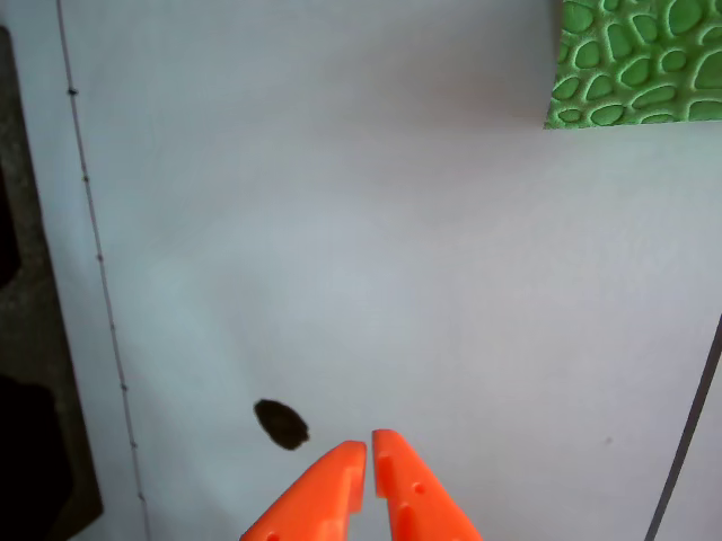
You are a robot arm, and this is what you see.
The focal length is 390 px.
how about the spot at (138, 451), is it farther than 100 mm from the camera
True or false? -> True.
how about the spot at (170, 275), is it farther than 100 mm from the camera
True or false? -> True.
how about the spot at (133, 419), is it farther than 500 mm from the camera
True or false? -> False.
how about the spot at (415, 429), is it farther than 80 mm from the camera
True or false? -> True.
